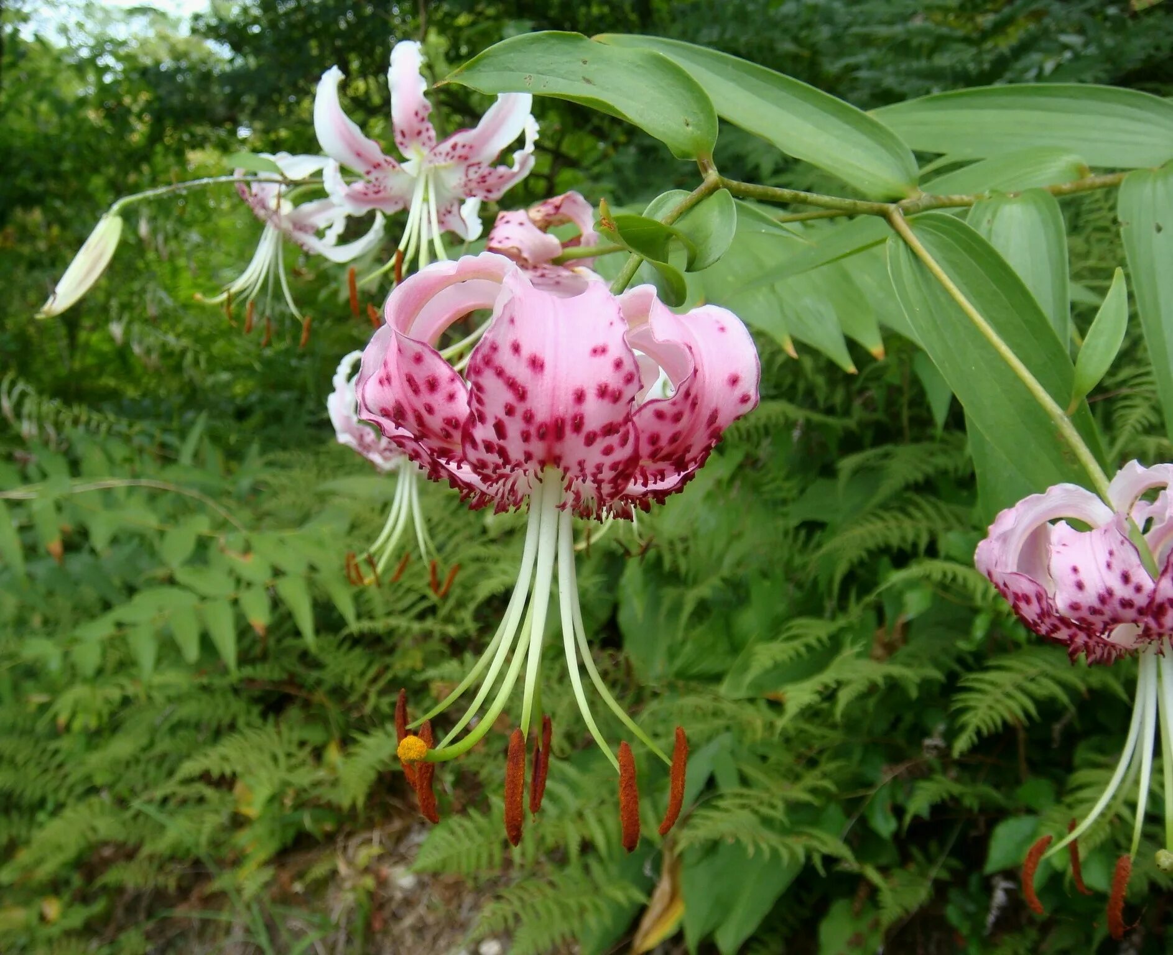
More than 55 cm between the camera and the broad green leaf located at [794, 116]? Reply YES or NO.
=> NO
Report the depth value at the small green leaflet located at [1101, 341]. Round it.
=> About 28 cm
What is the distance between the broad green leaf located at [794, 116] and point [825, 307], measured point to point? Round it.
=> About 12 cm
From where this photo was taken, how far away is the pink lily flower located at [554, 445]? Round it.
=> About 26 cm
